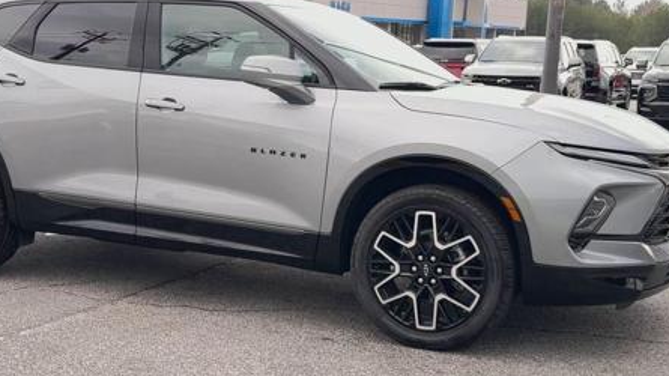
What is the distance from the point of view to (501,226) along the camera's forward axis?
462cm

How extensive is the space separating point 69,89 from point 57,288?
3.98 ft

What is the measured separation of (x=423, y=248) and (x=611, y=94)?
18.8 meters

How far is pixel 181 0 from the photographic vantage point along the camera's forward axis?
5371mm

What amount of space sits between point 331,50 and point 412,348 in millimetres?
1616

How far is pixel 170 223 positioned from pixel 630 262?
240 centimetres

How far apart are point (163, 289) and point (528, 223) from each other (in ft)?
7.68

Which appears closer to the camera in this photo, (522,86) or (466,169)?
(466,169)

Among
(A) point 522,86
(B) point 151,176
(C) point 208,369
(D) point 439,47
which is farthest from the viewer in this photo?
(D) point 439,47

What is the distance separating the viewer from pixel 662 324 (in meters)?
5.46

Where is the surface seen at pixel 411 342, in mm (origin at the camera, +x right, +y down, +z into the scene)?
(380, 767, 4757)

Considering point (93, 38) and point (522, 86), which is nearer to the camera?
point (93, 38)

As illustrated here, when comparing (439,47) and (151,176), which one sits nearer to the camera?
(151,176)

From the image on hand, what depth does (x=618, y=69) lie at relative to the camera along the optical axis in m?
23.9

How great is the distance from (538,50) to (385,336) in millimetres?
13950

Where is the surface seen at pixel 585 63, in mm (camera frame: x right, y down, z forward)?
(5427, -2690, 20761)

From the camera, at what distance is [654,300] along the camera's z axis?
595cm

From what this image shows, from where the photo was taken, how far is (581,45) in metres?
22.1

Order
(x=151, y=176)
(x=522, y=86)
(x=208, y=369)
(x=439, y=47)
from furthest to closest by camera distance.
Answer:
(x=439, y=47) > (x=522, y=86) > (x=151, y=176) > (x=208, y=369)

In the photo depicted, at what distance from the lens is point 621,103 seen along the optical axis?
23847mm

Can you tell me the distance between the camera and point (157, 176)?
5.20 meters

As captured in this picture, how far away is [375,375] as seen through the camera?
438 centimetres

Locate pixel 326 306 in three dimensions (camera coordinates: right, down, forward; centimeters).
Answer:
(-5, 69, 553)
